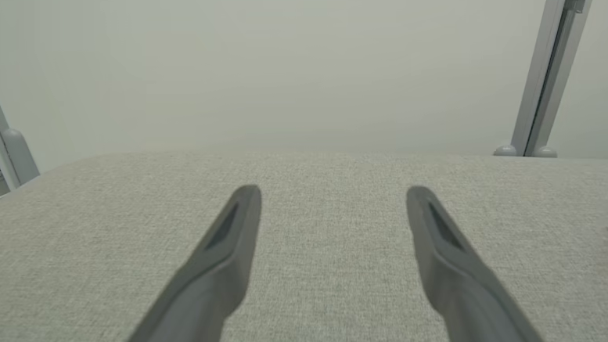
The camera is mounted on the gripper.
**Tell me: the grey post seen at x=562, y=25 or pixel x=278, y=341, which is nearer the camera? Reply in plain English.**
From the camera's viewpoint, the closer of the grey post seen at x=562, y=25 and pixel x=278, y=341 is pixel x=278, y=341.

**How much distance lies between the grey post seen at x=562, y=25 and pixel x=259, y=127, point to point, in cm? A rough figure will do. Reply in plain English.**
Measured point to point, the grey post seen at x=562, y=25 and pixel x=259, y=127 are 54 cm apart.

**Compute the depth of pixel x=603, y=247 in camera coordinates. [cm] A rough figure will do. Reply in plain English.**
In camera coordinates, pixel x=603, y=247 has a depth of 24 cm.

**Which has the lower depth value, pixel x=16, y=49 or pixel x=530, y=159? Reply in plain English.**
When pixel x=16, y=49 and pixel x=530, y=159 are compared by distance to the camera, the closer is pixel x=530, y=159.

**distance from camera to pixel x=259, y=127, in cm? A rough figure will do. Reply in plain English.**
Along the camera's viewing axis, pixel x=259, y=127 is 73 cm out.

